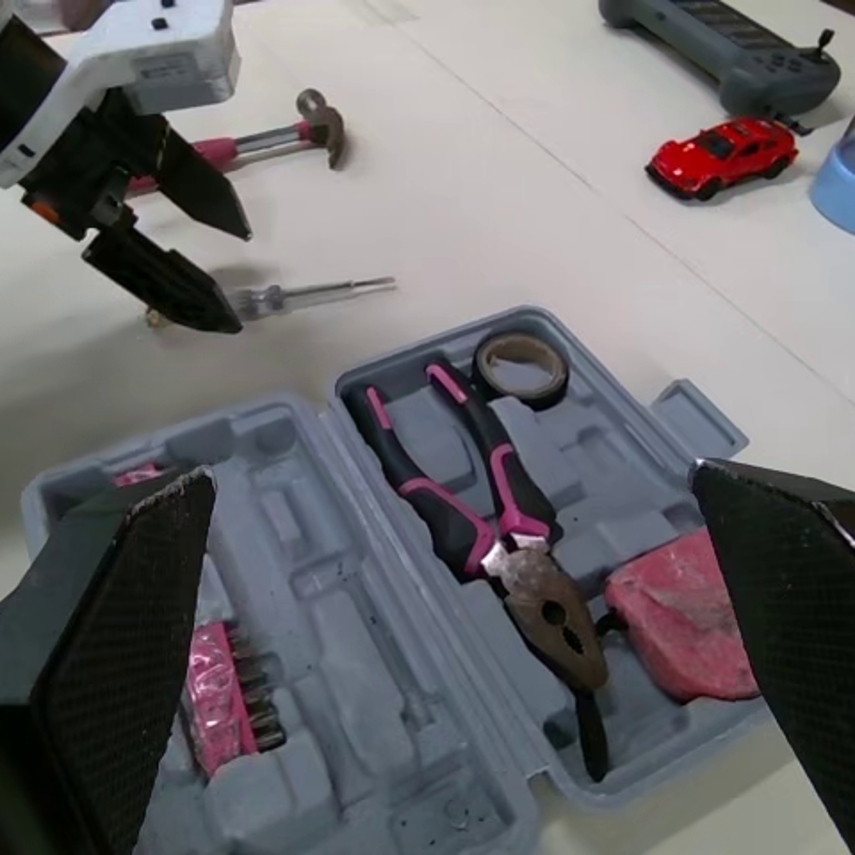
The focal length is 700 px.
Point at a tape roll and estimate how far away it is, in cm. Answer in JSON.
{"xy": [521, 367], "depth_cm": 32.9}
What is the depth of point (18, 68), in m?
0.26
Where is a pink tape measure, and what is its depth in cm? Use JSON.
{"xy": [679, 615], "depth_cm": 23.7}
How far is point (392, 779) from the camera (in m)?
0.22
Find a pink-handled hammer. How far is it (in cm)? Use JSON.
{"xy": [253, 138], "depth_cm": 46.1}
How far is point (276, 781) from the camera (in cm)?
20.9
